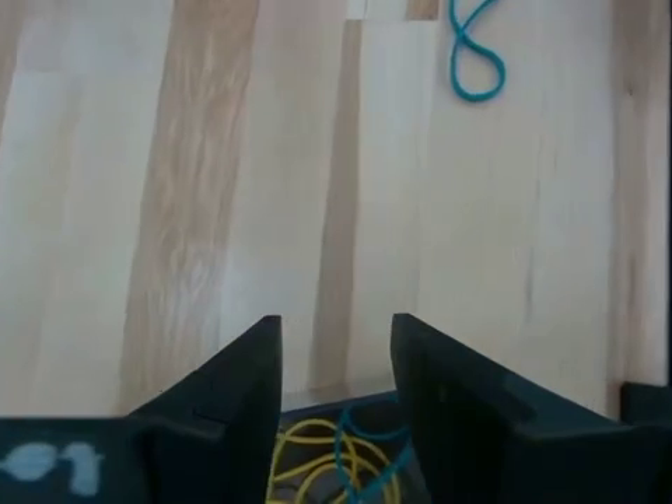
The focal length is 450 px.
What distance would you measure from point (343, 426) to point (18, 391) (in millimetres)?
158

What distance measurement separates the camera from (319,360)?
19.9 centimetres

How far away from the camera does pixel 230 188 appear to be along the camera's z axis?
21.3 cm

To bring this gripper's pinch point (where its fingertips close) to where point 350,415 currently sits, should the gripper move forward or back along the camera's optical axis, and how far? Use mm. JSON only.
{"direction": "forward", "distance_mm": 84}

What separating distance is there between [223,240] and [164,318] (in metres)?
0.05

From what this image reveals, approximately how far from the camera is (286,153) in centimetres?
21.4

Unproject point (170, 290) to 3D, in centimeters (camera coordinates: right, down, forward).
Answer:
(-7.9, 1.8, 20.8)

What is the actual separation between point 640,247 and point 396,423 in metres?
0.12

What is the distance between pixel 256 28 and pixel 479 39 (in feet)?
0.35

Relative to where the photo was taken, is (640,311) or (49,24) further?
(49,24)

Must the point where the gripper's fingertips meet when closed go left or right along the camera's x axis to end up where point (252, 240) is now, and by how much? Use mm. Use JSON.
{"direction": "left", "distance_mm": 40}

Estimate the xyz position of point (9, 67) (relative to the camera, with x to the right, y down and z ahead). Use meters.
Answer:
(-0.178, -0.100, 0.232)

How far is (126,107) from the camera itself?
8.79 inches

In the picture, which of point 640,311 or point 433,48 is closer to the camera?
point 640,311

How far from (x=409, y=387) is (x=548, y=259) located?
13.0 cm

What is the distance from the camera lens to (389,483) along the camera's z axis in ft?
0.61

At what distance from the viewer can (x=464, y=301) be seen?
19.9 centimetres

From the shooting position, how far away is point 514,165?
0.20 meters

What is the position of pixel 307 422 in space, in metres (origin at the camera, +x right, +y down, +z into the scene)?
(-0.013, 0.072, 0.192)

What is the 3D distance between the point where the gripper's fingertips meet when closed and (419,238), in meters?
0.10

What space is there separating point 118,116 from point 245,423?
210mm

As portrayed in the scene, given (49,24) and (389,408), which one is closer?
(389,408)

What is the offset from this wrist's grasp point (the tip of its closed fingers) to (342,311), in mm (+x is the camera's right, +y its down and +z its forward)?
(1, 6, 92)

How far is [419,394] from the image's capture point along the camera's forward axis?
90mm

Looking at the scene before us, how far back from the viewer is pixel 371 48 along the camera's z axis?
0.22 metres
